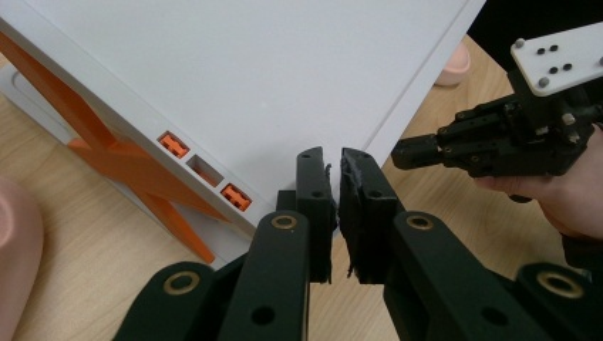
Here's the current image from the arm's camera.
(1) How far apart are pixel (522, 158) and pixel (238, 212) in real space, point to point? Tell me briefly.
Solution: From pixel (522, 158) to pixel (238, 212) it is 227 mm.
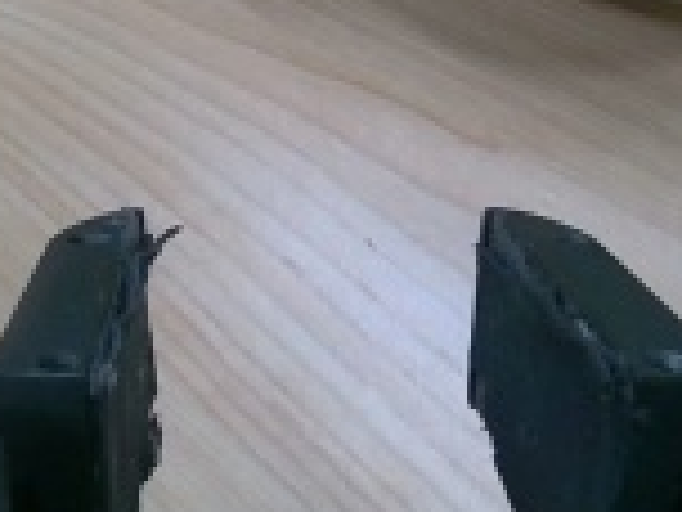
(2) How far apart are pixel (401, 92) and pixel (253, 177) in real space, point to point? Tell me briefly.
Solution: From pixel (401, 92) to pixel (253, 177) it is 40 mm.
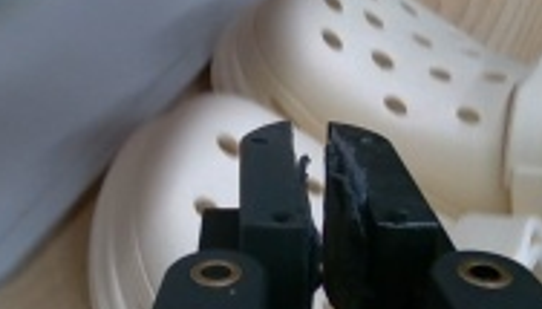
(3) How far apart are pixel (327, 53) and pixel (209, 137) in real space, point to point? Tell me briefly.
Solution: From pixel (327, 53) to pixel (209, 137) it is 65 mm.
